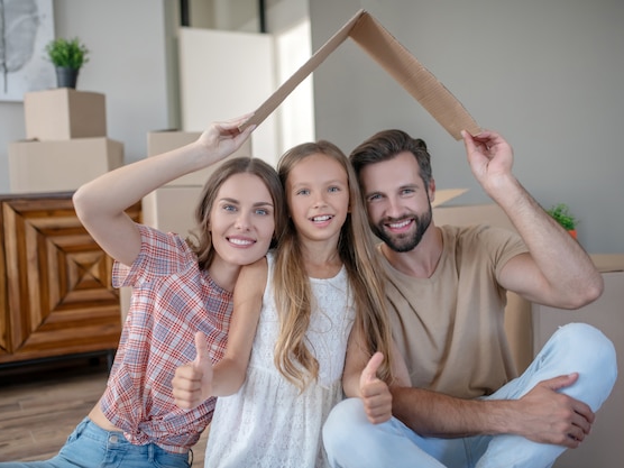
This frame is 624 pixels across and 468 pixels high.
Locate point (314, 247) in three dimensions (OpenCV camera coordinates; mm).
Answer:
(6, 27, 1304)

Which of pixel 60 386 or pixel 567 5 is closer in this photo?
pixel 567 5

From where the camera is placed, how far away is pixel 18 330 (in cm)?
261

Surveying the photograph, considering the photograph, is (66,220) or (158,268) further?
(66,220)

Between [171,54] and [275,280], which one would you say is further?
[171,54]

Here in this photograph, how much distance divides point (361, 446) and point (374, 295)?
0.98 feet

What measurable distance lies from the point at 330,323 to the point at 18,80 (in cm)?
253

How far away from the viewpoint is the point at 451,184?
2750mm

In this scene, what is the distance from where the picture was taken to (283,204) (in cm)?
129

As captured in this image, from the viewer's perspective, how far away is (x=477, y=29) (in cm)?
255

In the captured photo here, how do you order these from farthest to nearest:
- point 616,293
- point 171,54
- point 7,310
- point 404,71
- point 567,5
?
point 171,54 > point 7,310 > point 567,5 > point 616,293 > point 404,71

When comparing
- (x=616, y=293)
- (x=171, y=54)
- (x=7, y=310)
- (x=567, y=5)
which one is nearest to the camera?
(x=616, y=293)

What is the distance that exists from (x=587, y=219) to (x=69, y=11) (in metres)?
2.60

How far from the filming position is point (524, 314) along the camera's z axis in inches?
67.5

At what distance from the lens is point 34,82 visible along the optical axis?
311 cm

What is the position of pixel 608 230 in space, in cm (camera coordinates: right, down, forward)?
(100, -1, 218)

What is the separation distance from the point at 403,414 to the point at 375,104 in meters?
2.13

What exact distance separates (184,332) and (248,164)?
14.2 inches

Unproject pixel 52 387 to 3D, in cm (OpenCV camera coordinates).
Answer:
(-111, 66, 272)

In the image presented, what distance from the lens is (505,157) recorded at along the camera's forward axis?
1.28m

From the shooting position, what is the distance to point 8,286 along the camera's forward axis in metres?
2.59

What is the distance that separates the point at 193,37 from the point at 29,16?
1409 millimetres

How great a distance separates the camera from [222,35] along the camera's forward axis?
14.6 ft
